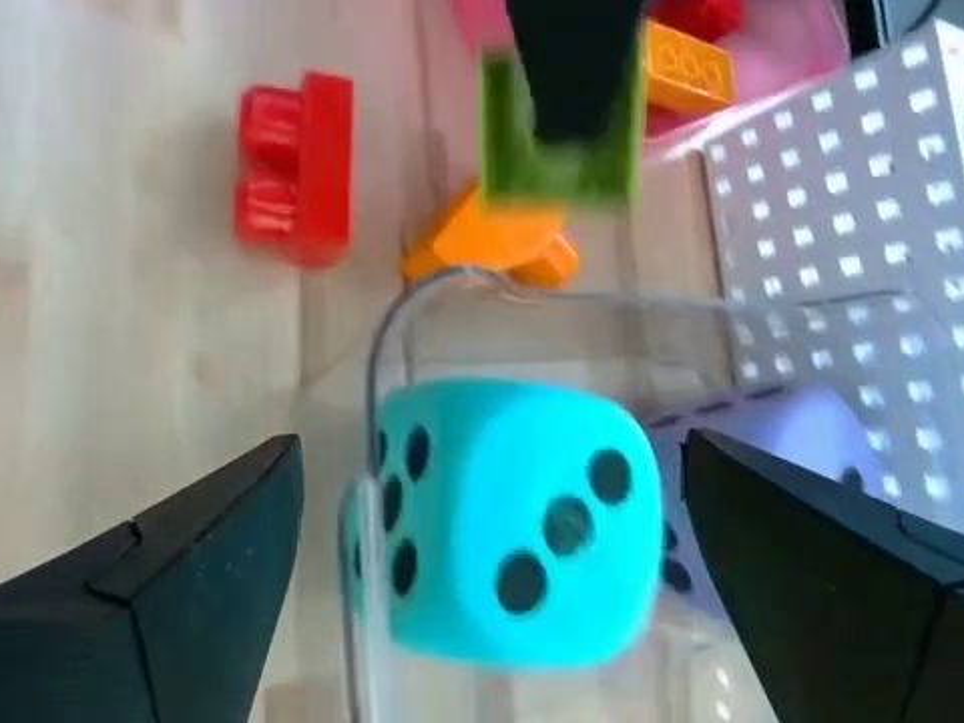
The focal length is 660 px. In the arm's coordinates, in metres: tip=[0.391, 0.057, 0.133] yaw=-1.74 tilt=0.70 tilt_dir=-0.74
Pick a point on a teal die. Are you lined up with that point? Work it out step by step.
Teal die: at (523, 501)
Where the gripper would land if it went straight down: (308, 487)
Gap right in the picture ≈ 0.042 m
Gap up in the picture ≈ -0.005 m
Picture right, in the arm's axes = (cos(yaw), sin(yaw)) = (cos(-1.74), sin(-1.74)) = (-0.168, -0.986)
Picture up, in the arm's axes = (-sin(yaw), cos(yaw)) = (0.986, -0.168)
Move = gap right · picture right + gap up · picture up = 0.042 · (-0.168, -0.986) + (-0.005) · (0.986, -0.168) = (-0.012, -0.041) m
Goal = tip + move = (0.391, 0.057) + (-0.012, -0.041) = (0.379, 0.016) m
Length of the move = √((-0.012)² + (-0.041)²) = 0.043 m
Lined up (within 0.02 m)? 0.043 ≥ 0.02, so no
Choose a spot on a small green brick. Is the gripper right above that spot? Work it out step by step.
Small green brick: at (573, 173)
Where the gripper would land if it went straight down: (308, 487)
Gap right in the picture ≈ 0.020 m
Gap up in the picture ≈ 0.061 m
Picture right, in the arm's axes = (cos(yaw), sin(yaw)) = (cos(-1.74), sin(-1.74)) = (-0.168, -0.986)
Picture up, in the arm's axes = (-sin(yaw), cos(yaw)) = (0.986, -0.168)
Move = gap right · picture right + gap up · picture up = 0.020 · (-0.168, -0.986) + 0.061 · (0.986, -0.168) = (0.057, -0.030) m
Goal = tip + move = (0.391, 0.057) + (0.057, -0.030) = (0.448, 0.027) m
Length of the move = √(0.057² + (-0.030)²) = 0.064 m
Lined up (within 0.02 m)? 0.064 ≥ 0.02, so no
